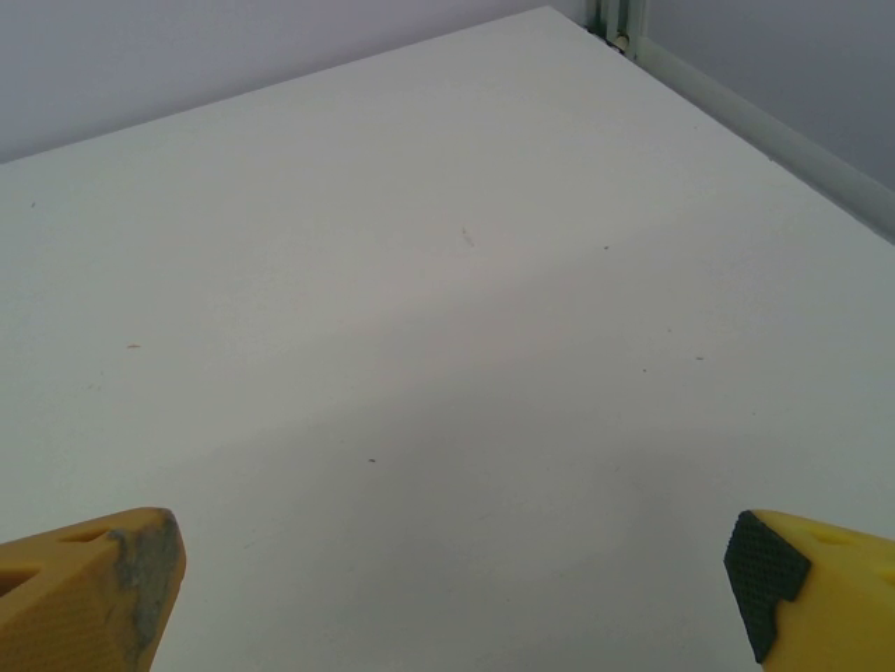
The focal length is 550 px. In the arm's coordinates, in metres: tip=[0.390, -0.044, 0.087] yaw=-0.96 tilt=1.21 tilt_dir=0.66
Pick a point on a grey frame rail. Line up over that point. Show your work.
Grey frame rail: at (755, 119)
Where the gripper would land: (496, 648)
Offset right in the picture ≈ 0.178 m
Offset up in the picture ≈ 0.289 m
Picture right, in the arm's axes = (cos(yaw), sin(yaw)) = (cos(-0.96), sin(-0.96)) = (0.574, -0.819)
Picture up, in the arm's axes = (-sin(yaw), cos(yaw)) = (0.819, 0.574)
Move = offset right · picture right + offset up · picture up = 0.178 · (0.574, -0.819) + 0.289 · (0.819, 0.574) = (0.339, 0.020) m
New position = tip + move = (0.390, -0.044) + (0.339, 0.020) = (0.729, -0.024) m
Distance to move = √(0.339² + 0.020²) = 0.340 m
Lined up before moving (within 0.02 m)? 0.340 ≥ 0.02, so no
